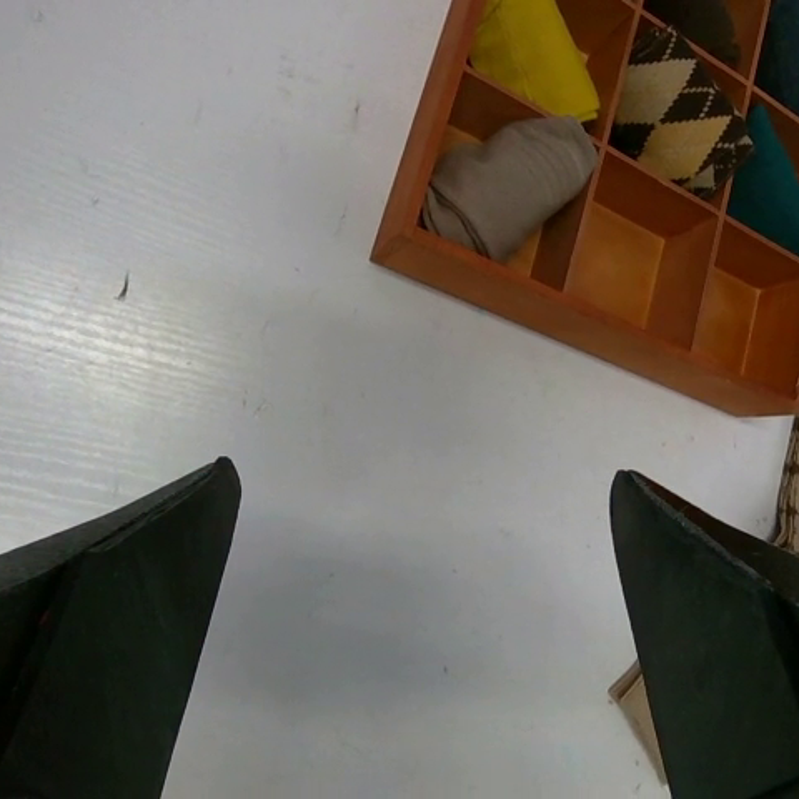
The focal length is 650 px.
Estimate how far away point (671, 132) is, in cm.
35.1
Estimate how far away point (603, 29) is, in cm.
35.8
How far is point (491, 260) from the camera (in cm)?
32.1
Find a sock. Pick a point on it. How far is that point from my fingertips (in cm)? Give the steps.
Where the fingertips would meet: at (422, 481), depth: about 14.9 cm
Sock: at (496, 190), depth: about 30.8 cm
Forward = object depth - fingertip depth = 30.8 - 14.9 = 15.9 cm
Right of the fingertips: about 2.9 cm
Down from the fingertips: about -11.8 cm
Straight-line distance = sqrt(forward^2 + right^2 + down^2) = sqrt(15.9^2 + 2.9^2 + (-11.8)^2) = 20.0 cm
